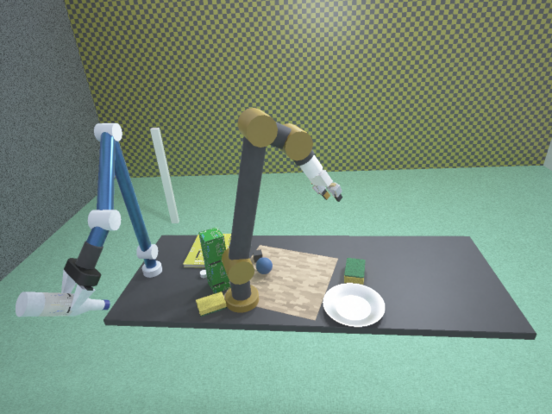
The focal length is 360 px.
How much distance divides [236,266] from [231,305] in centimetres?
16.9

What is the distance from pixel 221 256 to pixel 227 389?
1.133 metres

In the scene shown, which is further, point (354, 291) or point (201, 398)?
point (201, 398)

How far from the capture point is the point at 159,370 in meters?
2.156

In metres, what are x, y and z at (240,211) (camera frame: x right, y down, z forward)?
(-0.110, 0.015, 1.099)

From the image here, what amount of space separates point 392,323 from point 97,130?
1.130 metres

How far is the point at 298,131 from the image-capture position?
1047 mm

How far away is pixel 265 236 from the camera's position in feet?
5.438

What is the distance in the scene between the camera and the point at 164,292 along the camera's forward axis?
1.355 meters

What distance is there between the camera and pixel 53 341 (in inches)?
94.78

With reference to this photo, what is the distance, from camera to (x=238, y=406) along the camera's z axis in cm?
192.7

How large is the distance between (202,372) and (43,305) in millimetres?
1436

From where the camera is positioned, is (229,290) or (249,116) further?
(229,290)

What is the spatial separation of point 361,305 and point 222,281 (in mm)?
507

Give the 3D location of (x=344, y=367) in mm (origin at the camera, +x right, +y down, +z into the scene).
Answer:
(402, 943, 2099)

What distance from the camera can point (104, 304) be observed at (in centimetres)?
105.4

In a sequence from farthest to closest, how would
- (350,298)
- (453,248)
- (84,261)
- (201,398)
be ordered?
(201,398) → (453,248) → (350,298) → (84,261)

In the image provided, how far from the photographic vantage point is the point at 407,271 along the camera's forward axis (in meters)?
1.383

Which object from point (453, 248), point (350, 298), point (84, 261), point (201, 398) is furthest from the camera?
point (201, 398)

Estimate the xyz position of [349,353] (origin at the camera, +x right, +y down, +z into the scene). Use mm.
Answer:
(450, 892, 2186)

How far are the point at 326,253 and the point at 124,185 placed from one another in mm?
833

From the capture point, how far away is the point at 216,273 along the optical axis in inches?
51.13

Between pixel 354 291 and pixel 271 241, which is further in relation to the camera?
pixel 271 241
